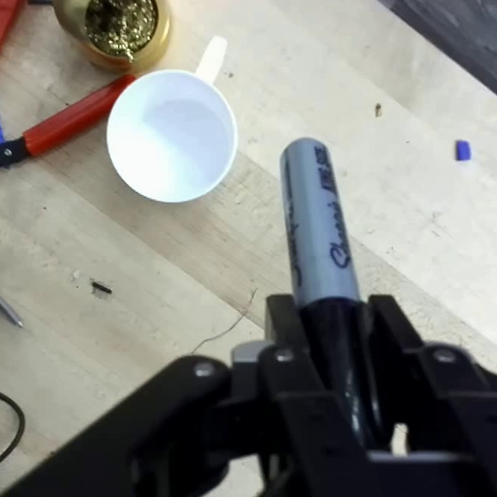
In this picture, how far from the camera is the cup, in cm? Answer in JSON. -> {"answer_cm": 32.5}
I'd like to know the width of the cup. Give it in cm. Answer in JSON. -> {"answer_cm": 7.3}
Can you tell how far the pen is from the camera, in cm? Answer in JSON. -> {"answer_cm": 18.4}
